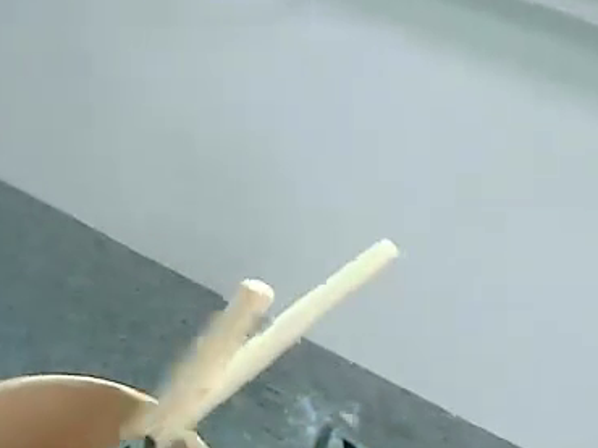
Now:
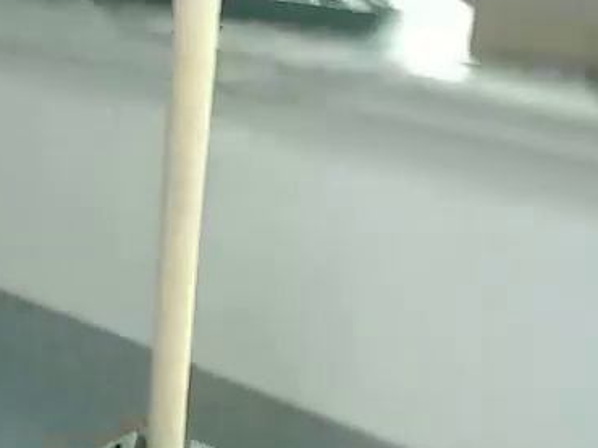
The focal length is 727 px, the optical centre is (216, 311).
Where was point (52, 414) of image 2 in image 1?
out of view
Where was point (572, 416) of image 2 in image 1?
[562, 372]
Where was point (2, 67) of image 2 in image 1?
out of view
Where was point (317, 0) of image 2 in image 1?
out of view
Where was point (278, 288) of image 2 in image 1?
[258, 188]
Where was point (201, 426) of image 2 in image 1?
[148, 333]
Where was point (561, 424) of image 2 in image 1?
[547, 379]
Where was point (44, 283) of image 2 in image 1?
out of view
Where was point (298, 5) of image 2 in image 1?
out of view
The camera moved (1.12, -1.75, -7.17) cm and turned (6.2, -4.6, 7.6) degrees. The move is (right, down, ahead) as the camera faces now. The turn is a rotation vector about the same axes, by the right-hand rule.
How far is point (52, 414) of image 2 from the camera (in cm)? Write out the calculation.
Same point in image 1: out of view, so can't triangulate
Depth ≈ 56.5 cm
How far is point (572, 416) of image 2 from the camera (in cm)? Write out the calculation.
Same point in image 1: (562, 372)
Lens distortion: small
Corrected for the turn = (562, 372) rotated by (-6.2, 4.6, -7.6) degrees = (652, 403)
Shift in x = 652 - 572 = 80 px
Pixels from centre = 652 - 216 = 436 px
Depth = (focal length * move right - pixels from centre * move ahead) / shift = (727 * 1.12 - 436 * (-7.17)) / 80 = (814.24 - (-3126.12)) / 80 = 3940.36 / 80 = 49.3 cm
